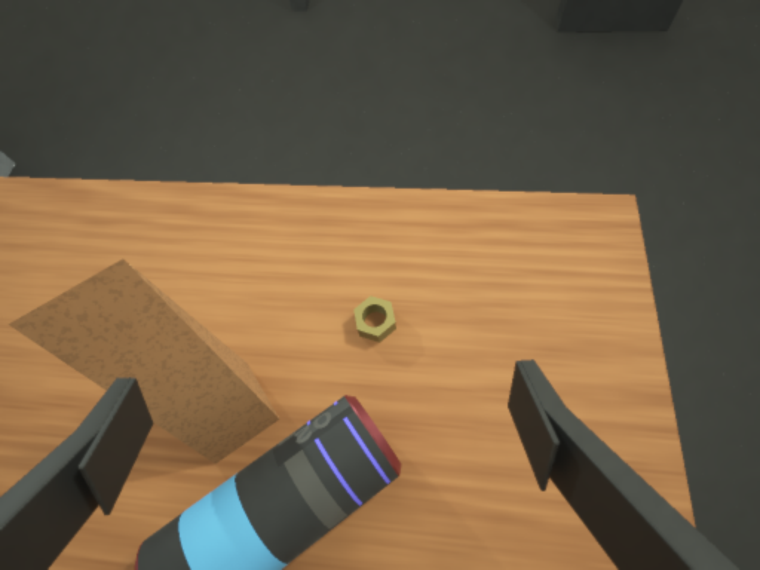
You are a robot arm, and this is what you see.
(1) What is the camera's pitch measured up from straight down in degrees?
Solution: 26°.
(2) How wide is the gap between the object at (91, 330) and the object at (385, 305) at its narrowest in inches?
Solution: 3 inches.
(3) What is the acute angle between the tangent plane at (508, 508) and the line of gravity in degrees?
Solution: 90°.
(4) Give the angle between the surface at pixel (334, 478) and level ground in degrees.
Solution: 23°.
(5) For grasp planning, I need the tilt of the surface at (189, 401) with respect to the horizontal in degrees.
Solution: 73°.
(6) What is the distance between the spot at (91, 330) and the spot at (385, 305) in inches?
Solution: 7 inches.
